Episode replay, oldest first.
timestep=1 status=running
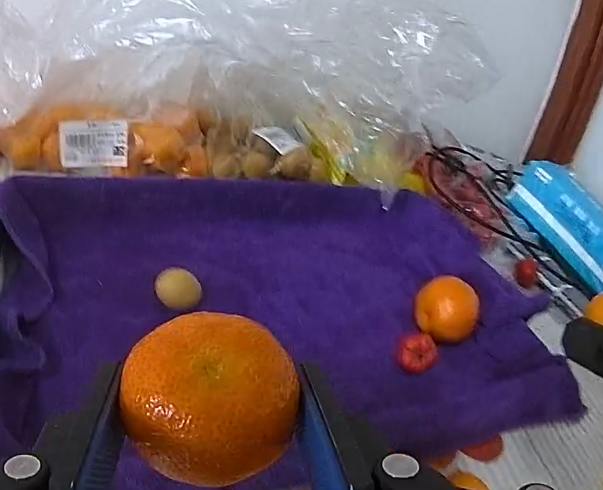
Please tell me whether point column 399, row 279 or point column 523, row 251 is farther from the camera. point column 523, row 251
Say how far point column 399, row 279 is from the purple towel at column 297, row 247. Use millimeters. 82 mm
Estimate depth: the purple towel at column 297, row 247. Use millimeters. 360 mm
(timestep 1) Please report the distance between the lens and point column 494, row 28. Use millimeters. 575 mm
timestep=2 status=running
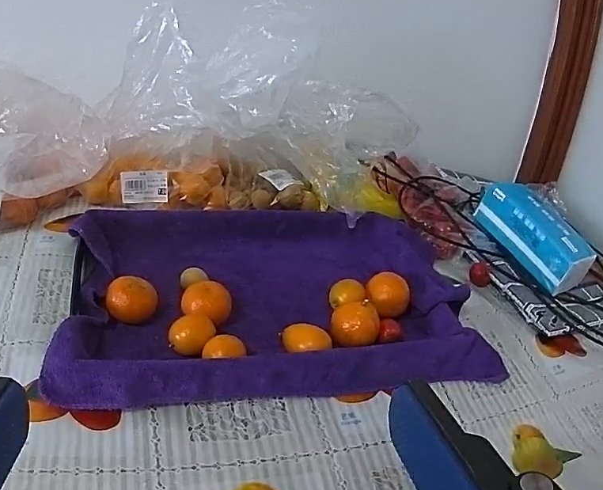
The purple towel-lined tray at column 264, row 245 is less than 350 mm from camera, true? no
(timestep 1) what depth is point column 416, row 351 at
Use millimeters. 283 mm
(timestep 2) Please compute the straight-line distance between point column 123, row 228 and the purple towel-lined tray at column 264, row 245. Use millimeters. 149 mm
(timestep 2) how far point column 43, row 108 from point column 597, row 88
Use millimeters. 801 mm
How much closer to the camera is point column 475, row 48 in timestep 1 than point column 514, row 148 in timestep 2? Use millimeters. 519 mm
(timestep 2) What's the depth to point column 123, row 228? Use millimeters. 462 mm
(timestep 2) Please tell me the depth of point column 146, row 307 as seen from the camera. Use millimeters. 377 mm
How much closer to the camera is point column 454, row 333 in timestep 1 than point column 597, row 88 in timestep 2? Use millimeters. 369 mm
